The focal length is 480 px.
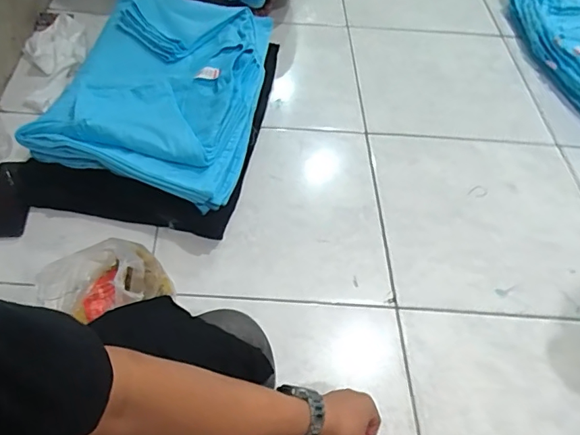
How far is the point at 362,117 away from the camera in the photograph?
102.1 centimetres

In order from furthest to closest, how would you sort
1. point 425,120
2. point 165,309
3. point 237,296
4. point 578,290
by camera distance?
point 425,120 > point 578,290 > point 237,296 > point 165,309

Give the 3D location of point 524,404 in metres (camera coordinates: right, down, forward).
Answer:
(0.321, 0.259, 0.716)

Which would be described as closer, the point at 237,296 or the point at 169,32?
the point at 237,296

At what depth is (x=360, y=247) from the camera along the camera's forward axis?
83.9cm

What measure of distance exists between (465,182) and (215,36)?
56.7 centimetres

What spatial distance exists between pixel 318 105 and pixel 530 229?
45.9cm

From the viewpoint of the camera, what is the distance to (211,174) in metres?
0.782

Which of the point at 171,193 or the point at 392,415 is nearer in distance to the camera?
the point at 392,415

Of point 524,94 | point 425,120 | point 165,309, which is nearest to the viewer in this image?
point 165,309

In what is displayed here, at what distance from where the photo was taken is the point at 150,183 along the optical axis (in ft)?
2.466

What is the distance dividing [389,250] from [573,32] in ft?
2.618

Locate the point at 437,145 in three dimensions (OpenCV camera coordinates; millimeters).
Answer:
(292, -145, 1010)

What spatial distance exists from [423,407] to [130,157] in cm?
57.8

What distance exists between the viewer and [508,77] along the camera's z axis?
117.4cm

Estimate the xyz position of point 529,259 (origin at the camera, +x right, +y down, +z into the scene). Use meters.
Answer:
(0.397, 0.070, 0.871)

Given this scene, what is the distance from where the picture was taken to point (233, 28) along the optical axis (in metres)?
0.975

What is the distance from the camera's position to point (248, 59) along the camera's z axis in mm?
926

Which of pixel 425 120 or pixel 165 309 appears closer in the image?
pixel 165 309

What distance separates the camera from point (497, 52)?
123.0 cm

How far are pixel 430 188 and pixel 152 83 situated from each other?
0.556m

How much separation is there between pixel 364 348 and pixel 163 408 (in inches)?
16.40

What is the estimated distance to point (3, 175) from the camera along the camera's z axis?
0.800 metres
